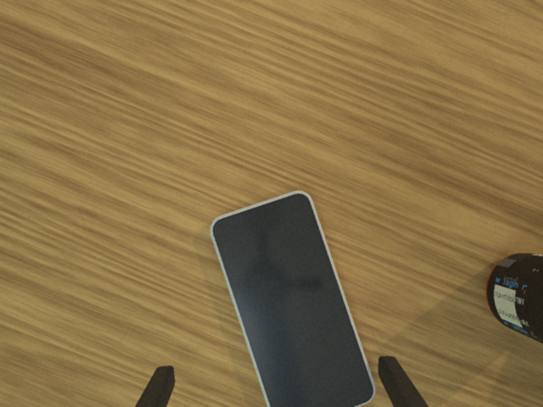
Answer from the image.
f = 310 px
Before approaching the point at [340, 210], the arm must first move 4.7 centimetres right and 4.6 centimetres up.
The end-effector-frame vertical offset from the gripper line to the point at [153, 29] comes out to 16.9 centimetres up.
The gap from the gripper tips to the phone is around 7.5 centimetres.
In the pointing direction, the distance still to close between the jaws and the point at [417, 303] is 8.2 centimetres.
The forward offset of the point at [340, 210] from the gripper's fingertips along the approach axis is 9.5 centimetres.
